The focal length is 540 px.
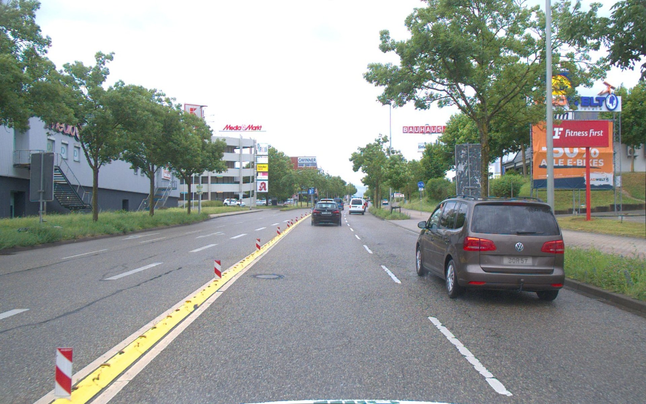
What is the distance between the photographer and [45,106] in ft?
71.4

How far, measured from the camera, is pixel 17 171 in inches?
1752

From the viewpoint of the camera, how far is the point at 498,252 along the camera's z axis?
7710 mm

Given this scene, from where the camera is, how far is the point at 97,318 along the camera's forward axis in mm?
7106

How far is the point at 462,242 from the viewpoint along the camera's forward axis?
8.50 m

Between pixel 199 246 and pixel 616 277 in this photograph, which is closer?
pixel 616 277

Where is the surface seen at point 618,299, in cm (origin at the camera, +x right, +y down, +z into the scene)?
(468, 154, 875)

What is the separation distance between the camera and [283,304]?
812cm

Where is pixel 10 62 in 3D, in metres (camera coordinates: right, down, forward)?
(-9.93, -4.06, 16.99)

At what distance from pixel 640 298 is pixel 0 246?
60.2 feet

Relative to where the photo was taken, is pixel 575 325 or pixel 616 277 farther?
pixel 616 277

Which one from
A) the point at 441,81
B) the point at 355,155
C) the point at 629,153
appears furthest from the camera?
the point at 355,155

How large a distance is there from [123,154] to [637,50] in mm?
34102

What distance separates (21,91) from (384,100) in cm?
1365

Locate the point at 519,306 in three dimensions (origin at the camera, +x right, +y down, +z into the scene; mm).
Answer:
(2863, 1541, 8121)

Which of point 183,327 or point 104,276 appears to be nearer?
point 183,327

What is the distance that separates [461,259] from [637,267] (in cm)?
367

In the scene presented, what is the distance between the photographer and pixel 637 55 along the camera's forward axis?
930 cm

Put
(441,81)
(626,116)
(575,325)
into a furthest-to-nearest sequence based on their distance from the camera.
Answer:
(626,116), (441,81), (575,325)

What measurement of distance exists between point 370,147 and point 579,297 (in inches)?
2611

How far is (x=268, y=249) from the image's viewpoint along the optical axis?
17.0 metres

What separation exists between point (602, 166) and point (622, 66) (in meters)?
25.6

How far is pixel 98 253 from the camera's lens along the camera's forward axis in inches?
694
